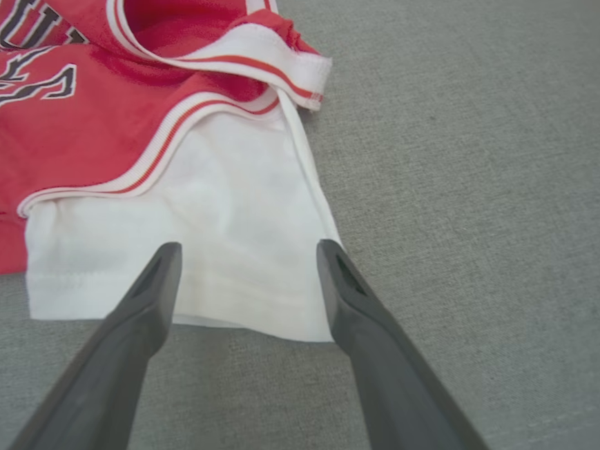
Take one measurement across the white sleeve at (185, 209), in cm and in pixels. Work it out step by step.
True span ≈ 11.6 cm
Edge pixels: (47, 200), (333, 220)
Span in the image = √((333 - 47)² + (220 - 200)²) = 287 px
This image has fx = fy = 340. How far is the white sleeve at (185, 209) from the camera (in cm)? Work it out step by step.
Depth = focal length × true span / span in the image = 340 × 11.6 / 287 = 13.7 cm
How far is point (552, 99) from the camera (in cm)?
17.6
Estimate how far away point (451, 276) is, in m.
0.15
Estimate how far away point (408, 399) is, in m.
0.06
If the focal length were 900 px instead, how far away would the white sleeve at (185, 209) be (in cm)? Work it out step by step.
Depth = focal length × true span / span in the image = 900 × 11.6 / 287 = 36.4 cm
